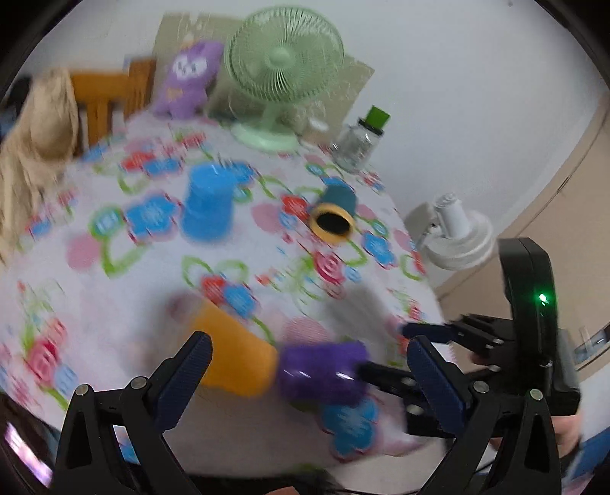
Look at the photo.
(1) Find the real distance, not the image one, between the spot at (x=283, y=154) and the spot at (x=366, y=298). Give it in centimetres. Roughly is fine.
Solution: 36 centimetres
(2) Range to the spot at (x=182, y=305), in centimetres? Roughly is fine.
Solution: 21 centimetres
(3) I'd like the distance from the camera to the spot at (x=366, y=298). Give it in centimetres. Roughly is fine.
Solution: 32 centimetres
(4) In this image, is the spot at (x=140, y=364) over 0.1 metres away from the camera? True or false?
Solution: true
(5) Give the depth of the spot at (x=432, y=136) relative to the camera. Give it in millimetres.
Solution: 639 millimetres
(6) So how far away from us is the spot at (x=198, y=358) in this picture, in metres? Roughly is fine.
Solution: 0.09 metres
